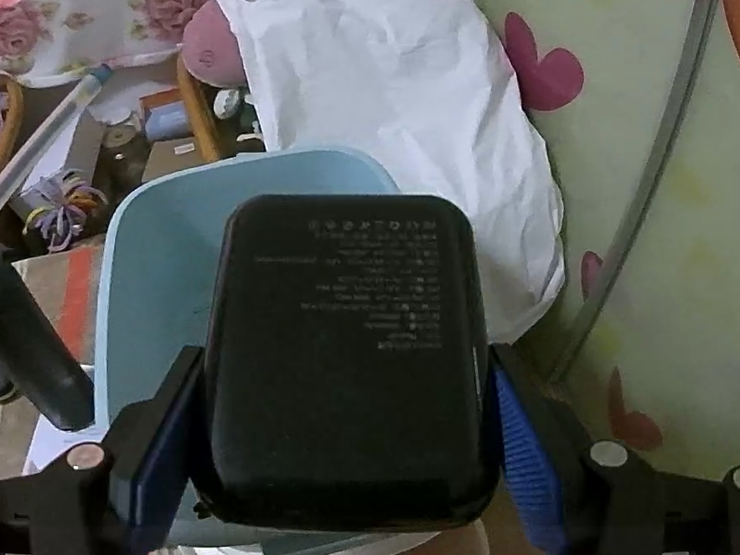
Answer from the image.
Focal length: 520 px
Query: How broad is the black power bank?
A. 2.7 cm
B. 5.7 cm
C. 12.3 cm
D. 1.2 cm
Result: B.
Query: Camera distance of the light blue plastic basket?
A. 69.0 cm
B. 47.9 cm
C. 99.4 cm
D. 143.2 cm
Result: B.
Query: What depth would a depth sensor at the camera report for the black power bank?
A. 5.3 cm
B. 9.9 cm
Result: B.
